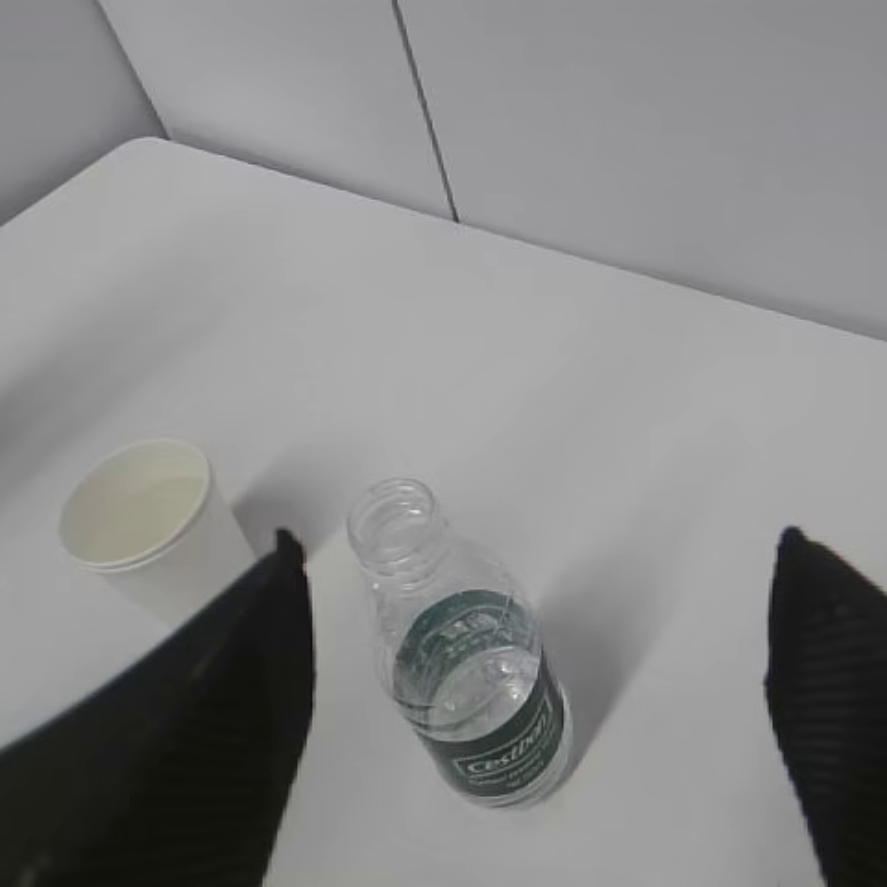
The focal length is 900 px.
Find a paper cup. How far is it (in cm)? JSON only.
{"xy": [146, 522], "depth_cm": 44.2}
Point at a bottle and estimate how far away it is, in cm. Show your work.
Location: (466, 675)
Edges: (383, 684), (524, 604)
Span in pixels = √((524 − 383)² + (684 − 604)²) = 162 px
Actual span ≈ 5.5 cm
Depth = focal length × actual span ÷ span in pixels = 900 × 5.5 ÷ 162 = 30.6 cm
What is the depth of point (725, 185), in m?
0.514
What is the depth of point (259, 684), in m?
0.100
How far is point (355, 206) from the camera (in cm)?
72.2
